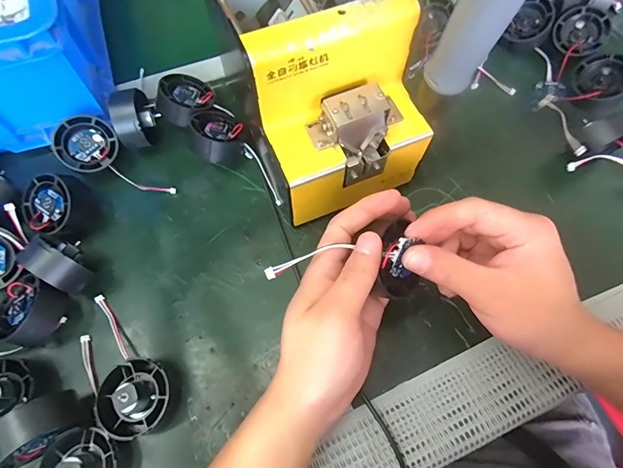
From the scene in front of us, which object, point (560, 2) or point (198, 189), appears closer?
point (198, 189)

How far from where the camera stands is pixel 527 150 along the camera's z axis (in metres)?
0.40

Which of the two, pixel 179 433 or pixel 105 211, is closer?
pixel 179 433

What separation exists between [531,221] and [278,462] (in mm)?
200

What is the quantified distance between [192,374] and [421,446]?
0.18 meters

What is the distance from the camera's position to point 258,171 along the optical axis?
36.4cm

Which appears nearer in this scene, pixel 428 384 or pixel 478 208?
pixel 478 208

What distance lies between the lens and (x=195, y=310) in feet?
1.00

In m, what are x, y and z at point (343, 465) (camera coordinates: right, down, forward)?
(0.023, 0.165, 0.261)

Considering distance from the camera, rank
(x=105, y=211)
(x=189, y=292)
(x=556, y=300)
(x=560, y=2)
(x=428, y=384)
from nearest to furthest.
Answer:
(x=556, y=300), (x=428, y=384), (x=189, y=292), (x=105, y=211), (x=560, y=2)

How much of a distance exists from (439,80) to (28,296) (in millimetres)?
348

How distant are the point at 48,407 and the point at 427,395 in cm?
26.9

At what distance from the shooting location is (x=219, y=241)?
1.097 feet

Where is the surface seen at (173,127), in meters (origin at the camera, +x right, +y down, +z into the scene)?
(-0.138, -0.106, 0.366)

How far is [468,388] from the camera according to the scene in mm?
281

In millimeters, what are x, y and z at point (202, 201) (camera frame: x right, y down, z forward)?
(-105, -31, 353)

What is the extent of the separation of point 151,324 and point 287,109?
0.673 feet

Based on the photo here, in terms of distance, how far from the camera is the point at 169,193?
354mm

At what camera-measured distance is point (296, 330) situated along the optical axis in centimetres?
20.2

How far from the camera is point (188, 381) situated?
0.29 meters

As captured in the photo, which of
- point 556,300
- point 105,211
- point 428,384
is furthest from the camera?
point 105,211

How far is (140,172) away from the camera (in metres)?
0.36

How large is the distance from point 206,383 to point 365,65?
0.28 metres
